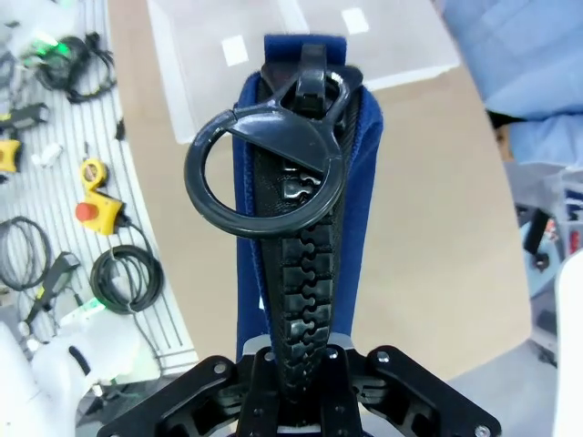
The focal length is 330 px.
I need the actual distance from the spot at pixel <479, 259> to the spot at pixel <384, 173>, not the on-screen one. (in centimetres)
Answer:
Around 22.1 cm, point to point.
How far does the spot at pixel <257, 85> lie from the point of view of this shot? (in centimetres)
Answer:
I'd estimate 10.1 cm.
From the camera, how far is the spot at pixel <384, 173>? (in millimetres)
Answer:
Somewhere near 495 mm.
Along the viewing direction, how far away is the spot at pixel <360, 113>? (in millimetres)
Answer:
The depth is 98 mm.
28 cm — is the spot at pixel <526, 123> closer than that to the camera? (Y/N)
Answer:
N
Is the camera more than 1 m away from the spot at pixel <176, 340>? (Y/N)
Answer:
N
